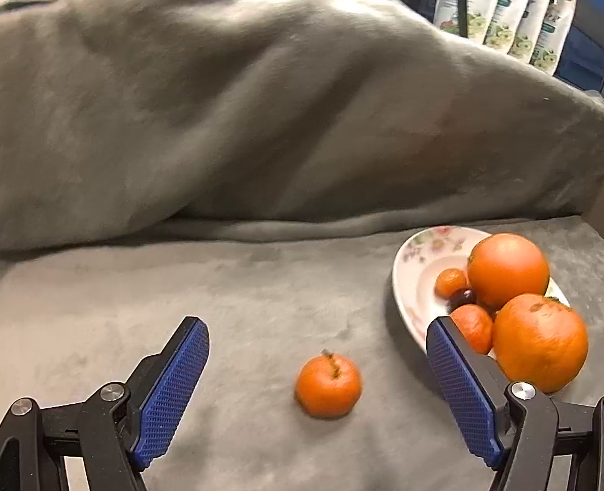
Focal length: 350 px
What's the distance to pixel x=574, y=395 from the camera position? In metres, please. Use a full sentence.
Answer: The camera is separated from pixel x=574, y=395 by 0.196 meters.
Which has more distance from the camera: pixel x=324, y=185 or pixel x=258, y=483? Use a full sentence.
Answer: For pixel x=258, y=483 versus pixel x=324, y=185, the deeper object is pixel x=324, y=185.
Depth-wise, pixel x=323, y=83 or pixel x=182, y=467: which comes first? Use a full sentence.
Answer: Comparing pixel x=323, y=83 with pixel x=182, y=467, the nearer to the camera is pixel x=182, y=467.
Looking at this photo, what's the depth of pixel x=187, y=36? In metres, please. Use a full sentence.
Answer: The range from the camera to pixel x=187, y=36 is 0.170 meters.
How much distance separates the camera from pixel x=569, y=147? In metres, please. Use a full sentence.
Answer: In this image, the depth of pixel x=569, y=147 is roughly 0.337 meters.
